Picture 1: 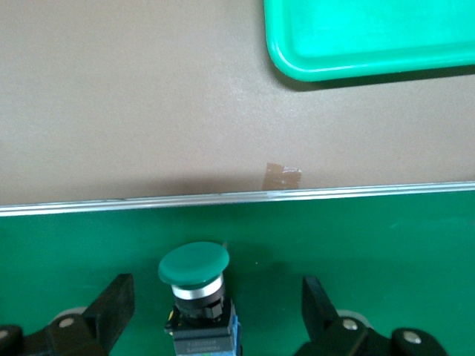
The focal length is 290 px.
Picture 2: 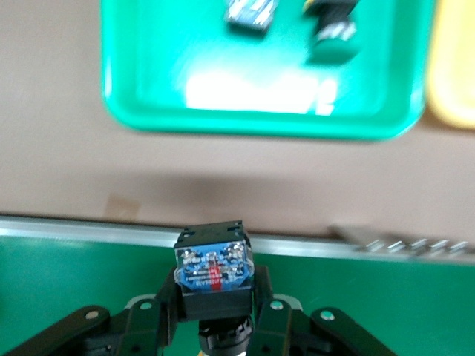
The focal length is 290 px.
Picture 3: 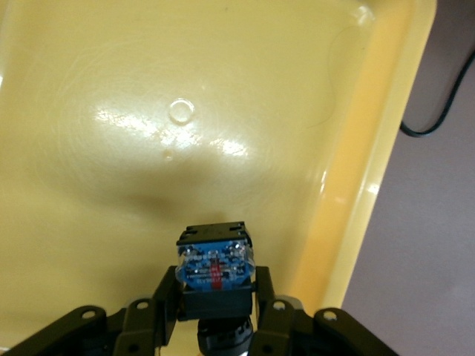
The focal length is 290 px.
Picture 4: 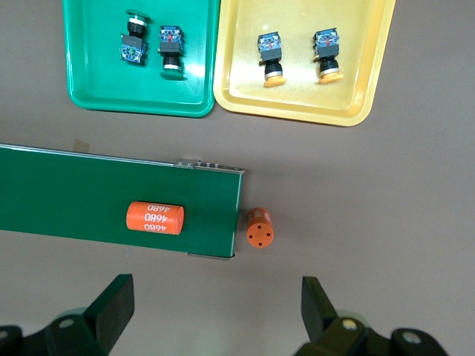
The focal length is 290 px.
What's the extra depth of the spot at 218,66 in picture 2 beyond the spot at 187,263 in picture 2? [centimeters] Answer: Estimated 10.9 centimetres.
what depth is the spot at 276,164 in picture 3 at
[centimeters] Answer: Depth: 19.9 centimetres.
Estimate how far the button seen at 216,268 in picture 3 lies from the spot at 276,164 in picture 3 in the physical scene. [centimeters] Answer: They're about 8.9 centimetres apart.
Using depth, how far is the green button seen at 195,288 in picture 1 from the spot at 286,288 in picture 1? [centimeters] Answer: 5.7 centimetres
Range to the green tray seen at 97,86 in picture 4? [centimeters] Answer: The depth is 51.0 centimetres.
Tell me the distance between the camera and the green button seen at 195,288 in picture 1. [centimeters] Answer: Around 15.2 centimetres.
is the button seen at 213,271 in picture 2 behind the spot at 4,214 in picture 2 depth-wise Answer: No.
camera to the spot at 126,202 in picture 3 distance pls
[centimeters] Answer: The camera is 18.1 centimetres from the spot at 126,202 in picture 3.
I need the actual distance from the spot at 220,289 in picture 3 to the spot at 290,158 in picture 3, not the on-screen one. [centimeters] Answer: About 10.3 centimetres, straight-line.
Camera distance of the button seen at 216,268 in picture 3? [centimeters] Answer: I'd say 13.9 centimetres.
